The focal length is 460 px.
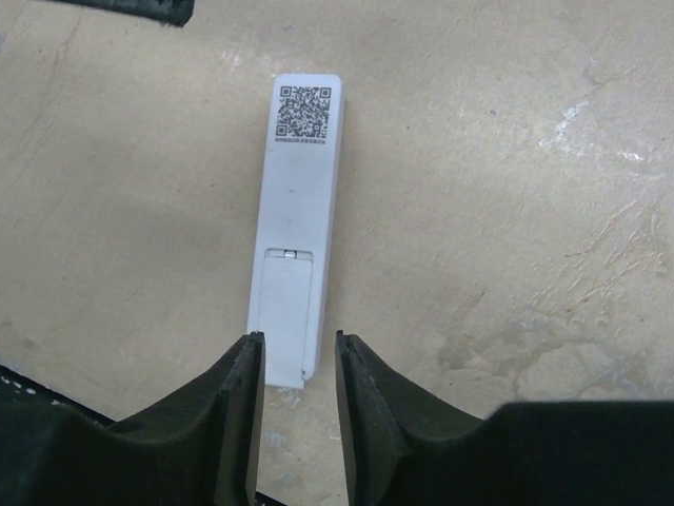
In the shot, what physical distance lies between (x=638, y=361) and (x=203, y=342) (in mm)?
214

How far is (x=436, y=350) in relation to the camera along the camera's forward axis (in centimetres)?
23.0

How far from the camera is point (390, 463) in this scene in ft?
0.234

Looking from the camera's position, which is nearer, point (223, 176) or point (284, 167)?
point (284, 167)

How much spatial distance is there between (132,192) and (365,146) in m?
0.134

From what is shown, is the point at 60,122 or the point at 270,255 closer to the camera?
the point at 270,255

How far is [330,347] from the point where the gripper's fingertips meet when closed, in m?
0.090

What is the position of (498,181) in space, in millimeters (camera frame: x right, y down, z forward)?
(80, -35, 233)

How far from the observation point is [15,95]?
0.266 metres

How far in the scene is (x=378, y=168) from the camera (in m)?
0.239

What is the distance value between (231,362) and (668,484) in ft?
0.321

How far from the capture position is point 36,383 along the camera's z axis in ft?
0.826

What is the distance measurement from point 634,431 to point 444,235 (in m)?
0.203

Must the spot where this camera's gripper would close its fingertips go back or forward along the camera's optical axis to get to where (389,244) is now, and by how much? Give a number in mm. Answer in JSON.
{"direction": "forward", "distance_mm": 89}

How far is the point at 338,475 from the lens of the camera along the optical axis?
9.05 inches

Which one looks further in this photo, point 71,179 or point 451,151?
point 71,179

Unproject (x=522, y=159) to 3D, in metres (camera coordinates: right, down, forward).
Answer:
(0.091, -0.046, 0.232)

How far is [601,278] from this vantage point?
0.736ft

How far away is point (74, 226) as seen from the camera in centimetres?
25.5

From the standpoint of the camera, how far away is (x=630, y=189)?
22.6 centimetres

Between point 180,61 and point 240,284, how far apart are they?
13.2 cm

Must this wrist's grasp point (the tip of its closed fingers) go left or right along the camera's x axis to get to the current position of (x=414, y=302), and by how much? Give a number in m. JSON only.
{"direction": "right", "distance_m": 0.050}

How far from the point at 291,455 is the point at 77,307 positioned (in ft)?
0.480

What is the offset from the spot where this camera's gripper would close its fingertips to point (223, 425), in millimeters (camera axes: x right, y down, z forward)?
(-9, 3, -65)

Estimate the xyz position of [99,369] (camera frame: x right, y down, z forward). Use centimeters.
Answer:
(-13.4, 6.6, 24.7)
